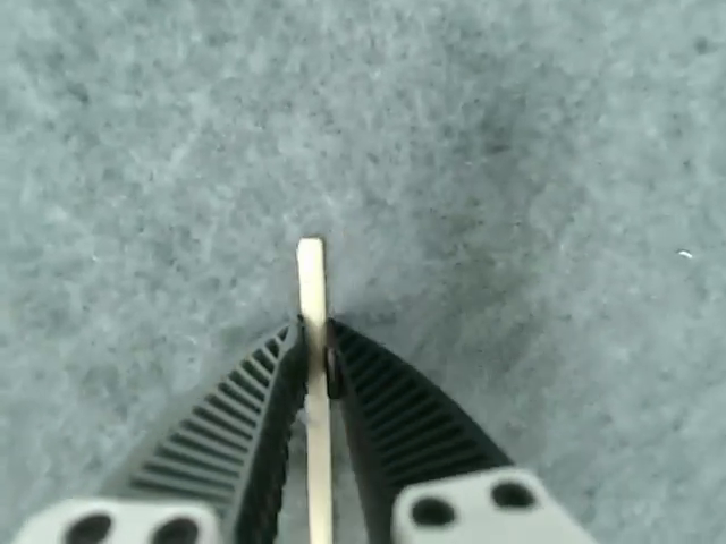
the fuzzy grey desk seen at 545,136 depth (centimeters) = 13.8
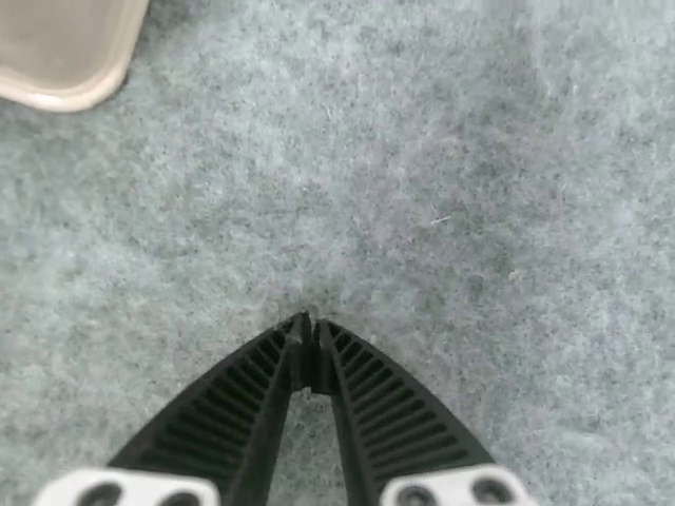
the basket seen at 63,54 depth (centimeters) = 12.4
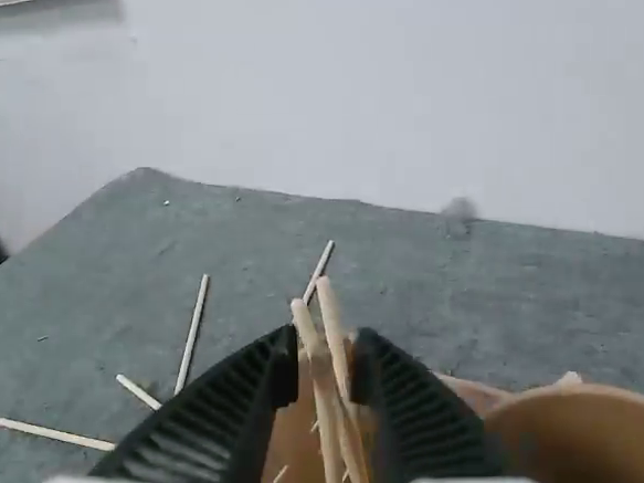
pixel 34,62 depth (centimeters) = 66.7
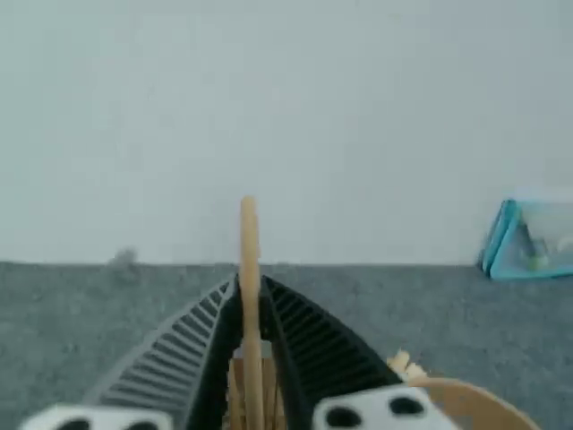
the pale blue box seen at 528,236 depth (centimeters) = 55.6
